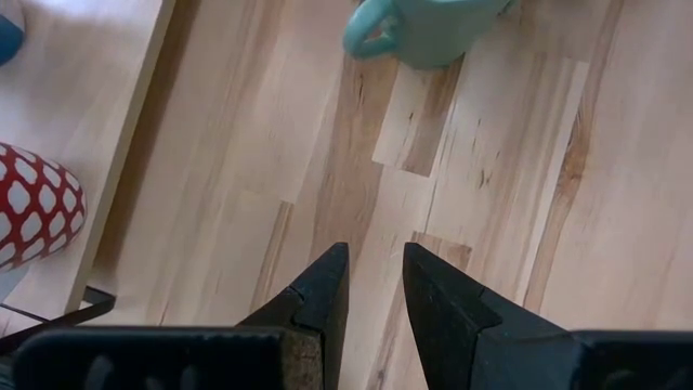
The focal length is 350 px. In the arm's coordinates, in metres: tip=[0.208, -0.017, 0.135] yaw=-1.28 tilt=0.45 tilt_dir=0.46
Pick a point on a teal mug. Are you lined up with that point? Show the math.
Teal mug: at (429, 28)
Spot straight below the gripper: (380, 244)
Error right in the image: about 0.028 m
Error up in the image: about 0.121 m
Image right, in the arm's axes = (cos(yaw), sin(yaw)) = (cos(-1.28), sin(-1.28)) = (0.287, -0.958)
Image up, in the arm's axes = (-sin(yaw), cos(yaw)) = (0.958, 0.287)
Move = error right * image right + error up * image up = 0.028 * (0.287, -0.958) + 0.121 * (0.958, 0.287) = (0.124, 0.008) m
New position = tip + move = (0.208, -0.017) + (0.124, 0.008) = (0.332, -0.009) m
Distance to move = sqrt(0.124^2 + 0.008^2) = 0.124 m
Lined up (within 0.02 m)? 0.124 >= 0.02, so no
